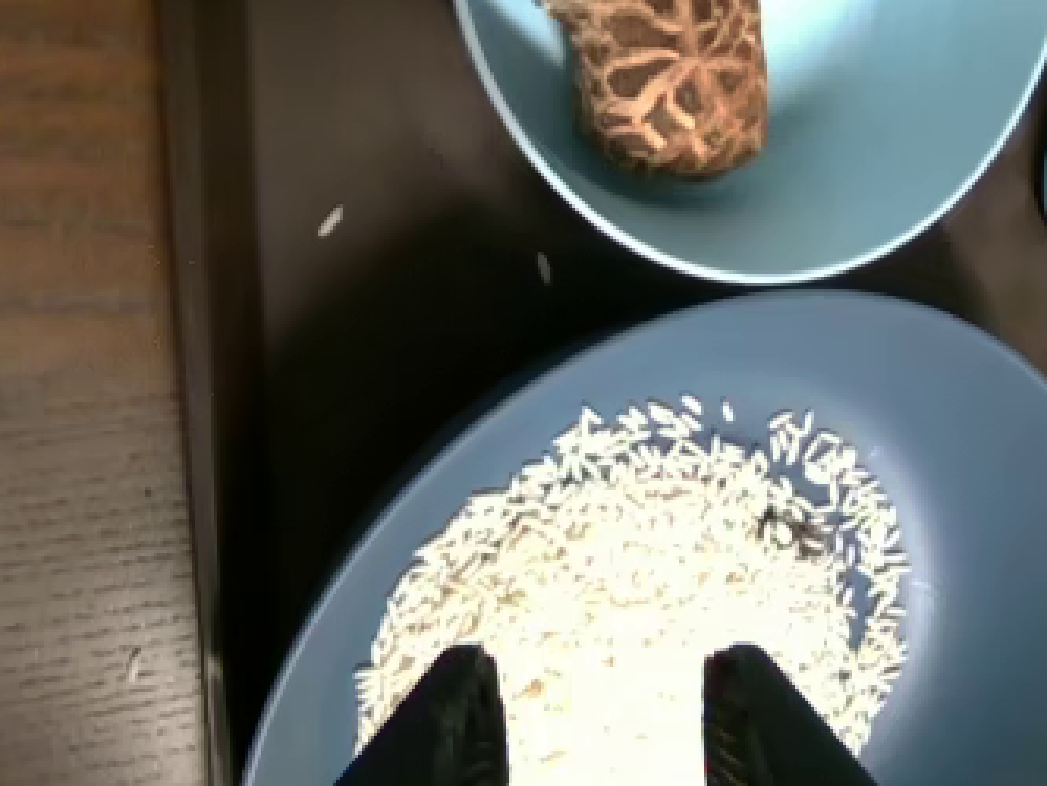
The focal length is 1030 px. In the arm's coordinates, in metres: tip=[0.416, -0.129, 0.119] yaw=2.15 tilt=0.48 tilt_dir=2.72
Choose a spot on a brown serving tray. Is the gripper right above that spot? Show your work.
Brown serving tray: at (363, 331)
Going straight down, the gripper lands at: (357, 385)
Gap right in the picture ~ 0.001 m
Gap up in the picture ~ 0.011 m
Picture right, in the arm's axes = (cos(yaw), sin(yaw)) = (cos(2.15), sin(2.15)) = (-0.547, 0.837)
Picture up, in the arm's axes = (-sin(yaw), cos(yaw)) = (-0.837, -0.547)
Move = gap right * picture right + gap up * picture up = 0.001 * (-0.547, 0.837) + 0.011 * (-0.837, -0.547) = (-0.010, -0.005) m
Goal = tip + move = (0.416, -0.129) + (-0.010, -0.005) = (0.406, -0.134) m
Distance to move = sqrt((-0.010)**2 + (-0.005)**2) = 0.011 m
Lined up (within 0.02 m)? 0.011 < 0.02, so yes
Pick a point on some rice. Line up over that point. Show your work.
Rice: at (671, 542)
Going straight down, the gripper lands at: (357, 385)
Gap right in the picture ~ 0.070 m
Gap up in the picture ~ -0.043 m
Picture right, in the arm's axes = (cos(yaw), sin(yaw)) = (cos(2.15), sin(2.15)) = (-0.547, 0.837)
Picture up, in the arm's axes = (-sin(yaw), cos(yaw)) = (-0.837, -0.547)
Move = gap right * picture right + gap up * picture up = 0.070 * (-0.547, 0.837) + (-0.043) * (-0.837, -0.547) = (-0.002, 0.082) m
Goal = tip + move = (0.416, -0.129) + (-0.002, 0.082) = (0.414, -0.047) m
Distance to move = sqrt((-0.002)**2 + 0.082**2) = 0.082 m
Lined up before moving (within 0.02 m)? 0.082 >= 0.02, so no
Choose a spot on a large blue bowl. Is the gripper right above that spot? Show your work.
Large blue bowl: at (991, 737)
Going straight down, the gripper lands at: (357, 385)
Gap right in the picture ~ 0.152 m
Gap up in the picture ~ -0.102 m
Picture right, in the arm's axes = (cos(yaw), sin(yaw)) = (cos(2.15), sin(2.15)) = (-0.547, 0.837)
Picture up, in the arm's axes = (-sin(yaw), cos(yaw)) = (-0.837, -0.547)
Move = gap right * picture right + gap up * picture up = 0.152 * (-0.547, 0.837) + (-0.102) * (-0.837, -0.547) = (0.002, 0.183) m
Goal = tip + move = (0.416, -0.129) + (0.002, 0.183) = (0.418, 0.054) m
Distance to move = sqrt(0.002**2 + 0.183**2) = 0.183 m
Lined up (within 0.02 m)? 0.183 >= 0.02, so no
